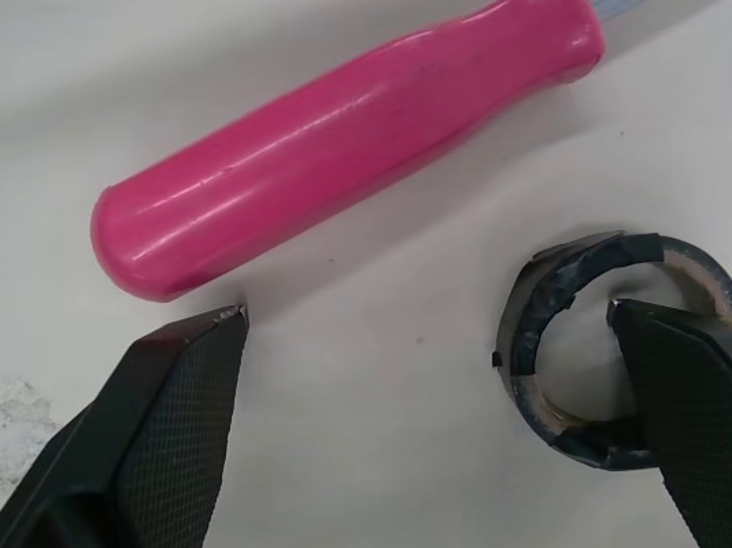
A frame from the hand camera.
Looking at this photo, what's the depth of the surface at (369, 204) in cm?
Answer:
9.9
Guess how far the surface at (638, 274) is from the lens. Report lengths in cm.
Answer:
9.8
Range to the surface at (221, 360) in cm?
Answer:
8.6
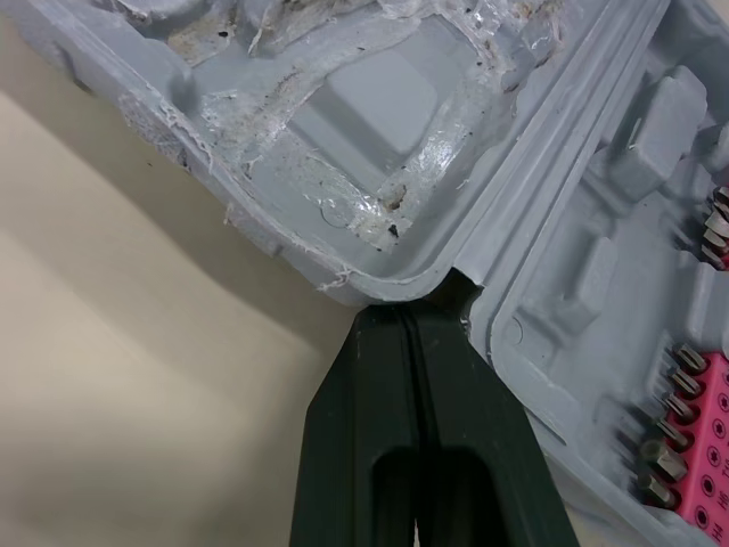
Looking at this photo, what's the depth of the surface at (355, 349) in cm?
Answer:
7.3
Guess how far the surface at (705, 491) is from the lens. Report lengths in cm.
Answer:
10.2
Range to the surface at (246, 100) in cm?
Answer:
9.8
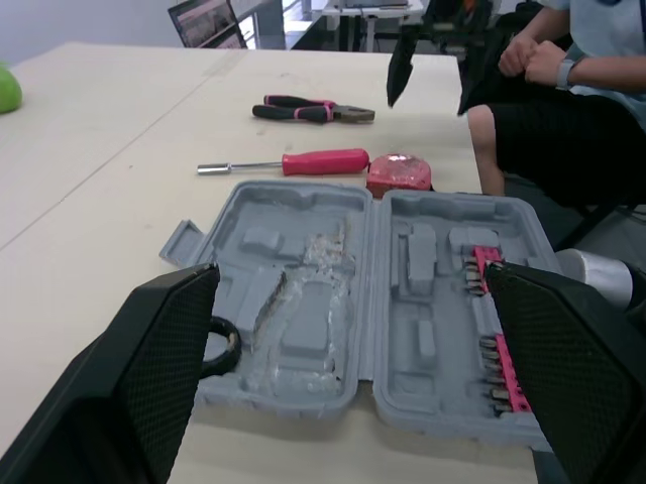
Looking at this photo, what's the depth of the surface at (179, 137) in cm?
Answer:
47.3
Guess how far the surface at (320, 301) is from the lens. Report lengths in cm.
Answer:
26.0
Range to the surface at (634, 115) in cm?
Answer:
86.0
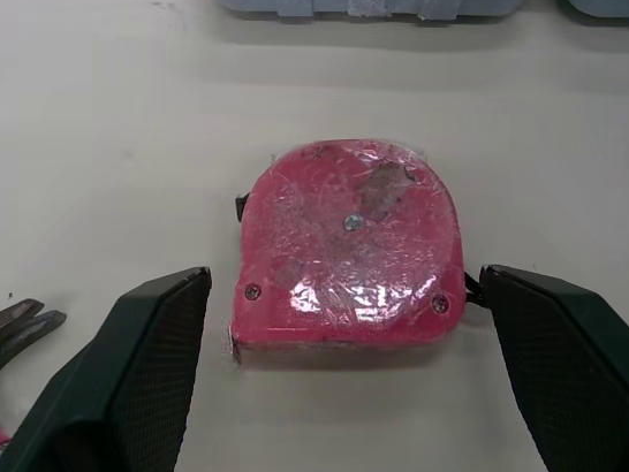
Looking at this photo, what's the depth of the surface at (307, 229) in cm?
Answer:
11.2
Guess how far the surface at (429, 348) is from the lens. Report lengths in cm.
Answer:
11.4
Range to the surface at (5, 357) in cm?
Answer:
11.7
